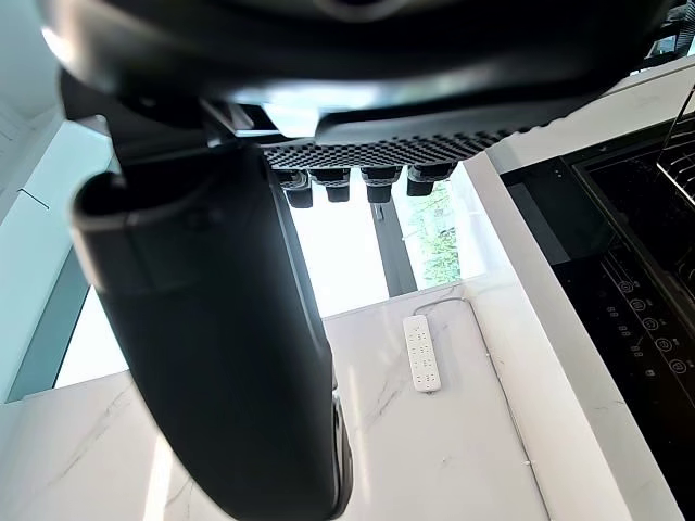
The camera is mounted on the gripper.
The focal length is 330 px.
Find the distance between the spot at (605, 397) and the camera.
31.0 cm
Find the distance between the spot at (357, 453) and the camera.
86.0 cm
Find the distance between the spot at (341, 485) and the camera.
7.8 cm
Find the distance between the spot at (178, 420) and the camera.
5.6 cm
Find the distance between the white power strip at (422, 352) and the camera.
92.7 cm
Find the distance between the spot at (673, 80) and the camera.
53.4 cm
